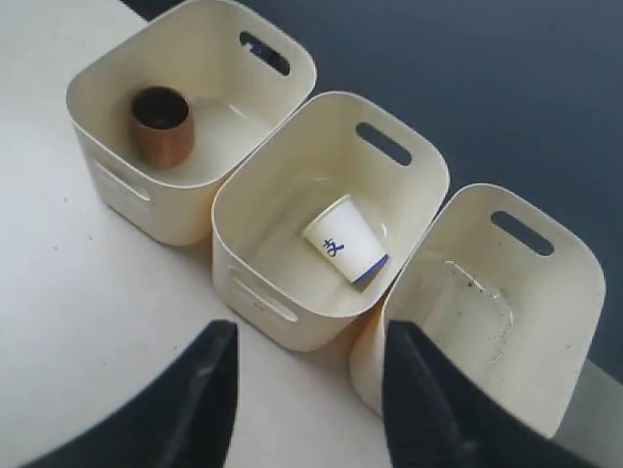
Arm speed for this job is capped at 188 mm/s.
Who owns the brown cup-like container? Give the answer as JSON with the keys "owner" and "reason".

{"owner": null, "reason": "The photo cannot show who owns it."}

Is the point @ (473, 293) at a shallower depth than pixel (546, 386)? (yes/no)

No.

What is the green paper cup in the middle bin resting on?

The paper cup is white with blue markings, not green, and it rests on the bottom of the bin.

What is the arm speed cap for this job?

188 mm/s

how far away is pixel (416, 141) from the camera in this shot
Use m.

I'd estimate 0.570 m.

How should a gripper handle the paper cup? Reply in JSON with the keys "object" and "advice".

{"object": "paper cup", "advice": "Grip it gently so the thin wall is not crushed."}

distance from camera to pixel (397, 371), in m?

0.105 m from the camera.

